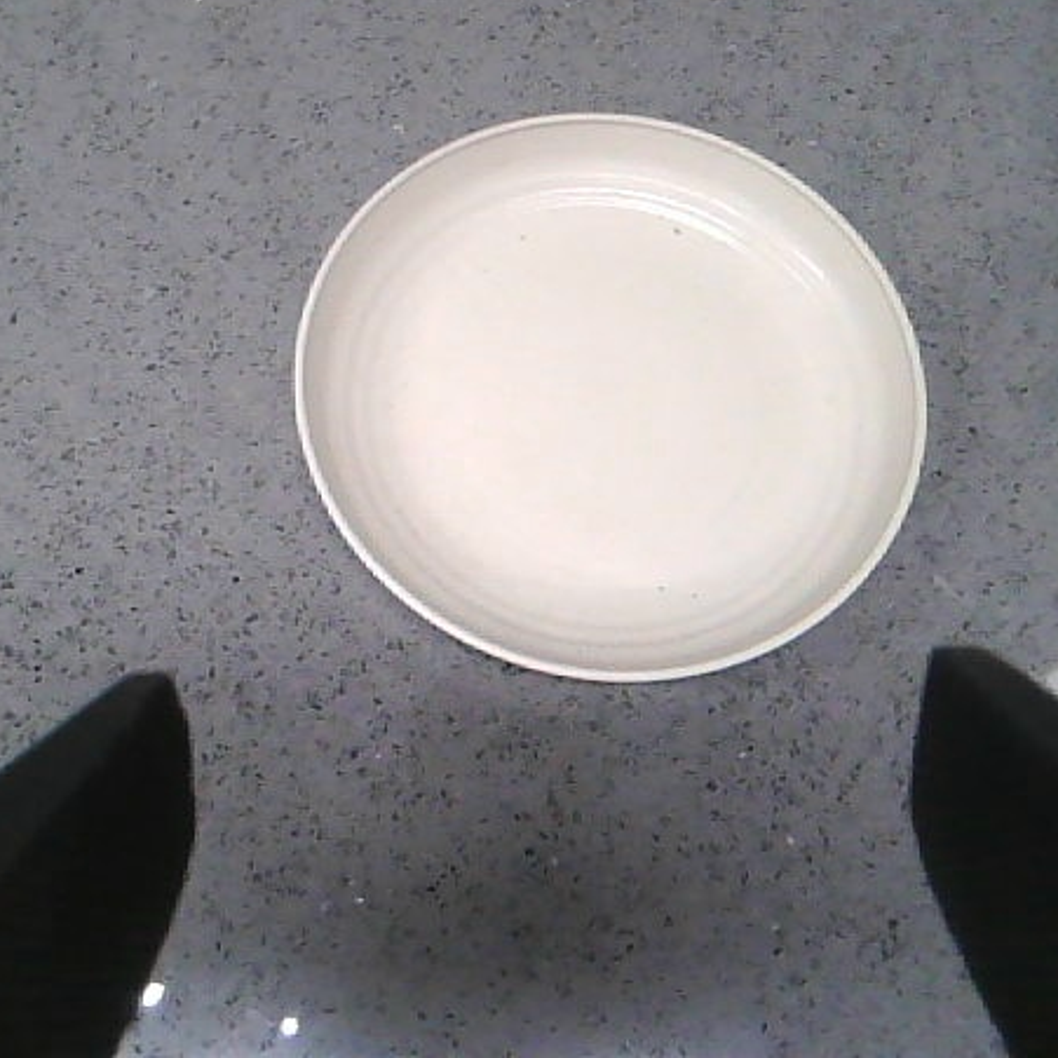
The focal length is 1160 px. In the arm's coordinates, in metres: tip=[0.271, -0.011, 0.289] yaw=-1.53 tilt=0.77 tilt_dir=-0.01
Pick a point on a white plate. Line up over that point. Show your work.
White plate: at (613, 390)
Where the gripper would land: (490, 853)
Gap right in the image: about 0.036 m
Gap up in the image: about 0.142 m
Image right, in the arm's axes = (cos(yaw), sin(yaw)) = (cos(-1.53), sin(-1.53)) = (0.041, -0.999)
Image up, in the arm's axes = (-sin(yaw), cos(yaw)) = (0.999, 0.041)
Move = gap right * image right + gap up * image up = 0.036 * (0.041, -0.999) + 0.142 * (0.999, 0.041) = (0.143, -0.030) m
Goal = tip + move = (0.271, -0.011) + (0.143, -0.030) = (0.414, -0.041) m
Distance to move = sqrt(0.143^2 + (-0.030)^2) = 0.146 m
Lined up before the move (within 0.02 m)? 0.146 >= 0.02, so no
